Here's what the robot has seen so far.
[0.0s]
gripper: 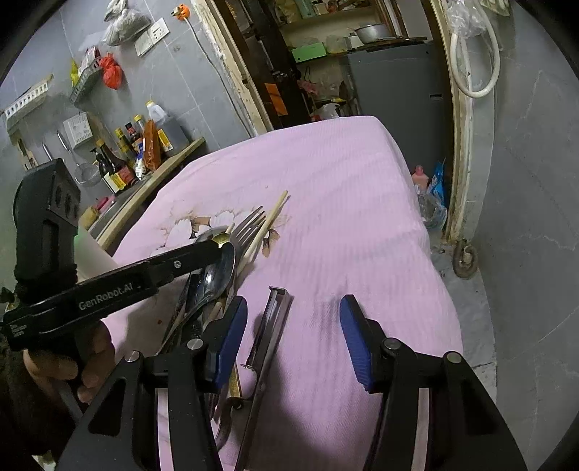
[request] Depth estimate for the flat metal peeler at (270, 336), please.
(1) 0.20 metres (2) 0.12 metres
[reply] (2)
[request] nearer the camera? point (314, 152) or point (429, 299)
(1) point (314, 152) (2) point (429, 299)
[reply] (2)
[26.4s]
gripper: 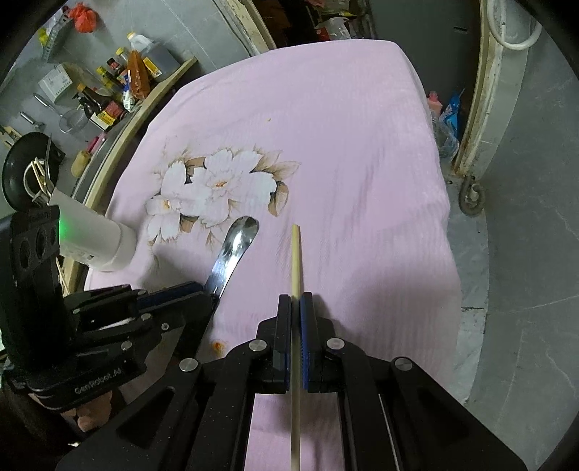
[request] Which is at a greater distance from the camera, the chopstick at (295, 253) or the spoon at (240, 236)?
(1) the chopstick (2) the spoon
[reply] (2)
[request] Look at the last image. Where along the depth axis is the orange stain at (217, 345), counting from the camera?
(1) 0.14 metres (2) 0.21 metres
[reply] (1)
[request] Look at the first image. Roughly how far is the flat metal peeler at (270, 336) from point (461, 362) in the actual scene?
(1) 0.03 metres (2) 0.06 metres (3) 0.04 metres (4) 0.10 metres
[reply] (4)
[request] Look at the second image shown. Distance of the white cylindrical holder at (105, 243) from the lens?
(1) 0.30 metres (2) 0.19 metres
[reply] (2)
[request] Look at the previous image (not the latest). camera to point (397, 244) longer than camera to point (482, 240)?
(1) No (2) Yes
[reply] (1)
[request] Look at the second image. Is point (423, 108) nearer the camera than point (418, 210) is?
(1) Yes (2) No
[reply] (2)
